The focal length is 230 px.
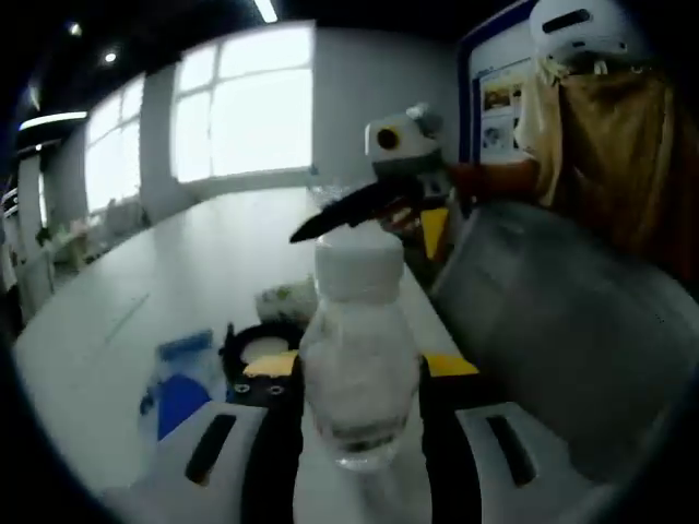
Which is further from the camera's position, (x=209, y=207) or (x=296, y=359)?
(x=209, y=207)

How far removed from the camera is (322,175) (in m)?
2.206

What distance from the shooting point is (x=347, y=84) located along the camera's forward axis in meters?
1.850

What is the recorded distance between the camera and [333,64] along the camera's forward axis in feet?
5.715

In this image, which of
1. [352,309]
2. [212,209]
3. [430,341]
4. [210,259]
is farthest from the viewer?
[212,209]

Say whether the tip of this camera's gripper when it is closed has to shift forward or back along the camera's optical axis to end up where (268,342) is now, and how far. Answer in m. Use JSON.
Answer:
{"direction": "forward", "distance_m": 0.145}

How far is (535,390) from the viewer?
0.150 metres

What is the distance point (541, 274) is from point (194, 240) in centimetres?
89.2

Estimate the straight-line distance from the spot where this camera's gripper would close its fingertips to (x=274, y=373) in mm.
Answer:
51

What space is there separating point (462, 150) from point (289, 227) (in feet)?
7.056

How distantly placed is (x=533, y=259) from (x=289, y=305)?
30.0 cm

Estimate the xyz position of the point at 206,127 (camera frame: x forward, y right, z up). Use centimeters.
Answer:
(182.6, -164.4, 140.2)

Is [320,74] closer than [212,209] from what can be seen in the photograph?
No

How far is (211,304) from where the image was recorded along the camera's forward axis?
337 millimetres

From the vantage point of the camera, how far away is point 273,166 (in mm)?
2138

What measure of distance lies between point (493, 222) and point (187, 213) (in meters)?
1.519

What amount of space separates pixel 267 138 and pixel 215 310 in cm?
222.9

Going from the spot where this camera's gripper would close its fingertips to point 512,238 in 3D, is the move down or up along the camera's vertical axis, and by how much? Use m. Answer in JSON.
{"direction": "up", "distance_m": 0.073}

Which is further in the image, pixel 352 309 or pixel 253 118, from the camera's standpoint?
pixel 253 118

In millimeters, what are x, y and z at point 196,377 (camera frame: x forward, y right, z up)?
(184, -180, -135)

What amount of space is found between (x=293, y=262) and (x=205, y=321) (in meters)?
0.241

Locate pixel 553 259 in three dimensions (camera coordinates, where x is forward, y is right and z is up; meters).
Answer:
(0.184, 0.211, -0.004)

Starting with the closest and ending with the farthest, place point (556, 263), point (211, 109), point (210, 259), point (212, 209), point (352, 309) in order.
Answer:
point (352, 309) < point (556, 263) < point (210, 259) < point (212, 209) < point (211, 109)

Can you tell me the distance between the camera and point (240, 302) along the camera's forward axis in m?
0.348

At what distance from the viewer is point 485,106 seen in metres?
1.639

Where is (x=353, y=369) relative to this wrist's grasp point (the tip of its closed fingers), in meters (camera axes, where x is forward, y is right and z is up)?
(-0.048, 0.001, 0.010)

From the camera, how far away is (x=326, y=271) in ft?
0.256
